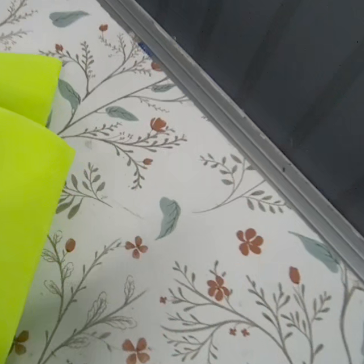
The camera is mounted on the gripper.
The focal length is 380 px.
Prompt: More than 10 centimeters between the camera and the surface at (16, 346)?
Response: Yes

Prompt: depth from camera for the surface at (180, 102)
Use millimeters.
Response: Approx. 300 millimeters

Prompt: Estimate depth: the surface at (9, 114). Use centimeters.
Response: Approx. 20.5 centimeters

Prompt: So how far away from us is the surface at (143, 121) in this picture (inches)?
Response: Approx. 11.1 inches

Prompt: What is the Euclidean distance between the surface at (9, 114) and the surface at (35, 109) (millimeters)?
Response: Approx. 39 millimeters

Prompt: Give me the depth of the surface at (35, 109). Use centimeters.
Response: Approx. 24.3 centimeters

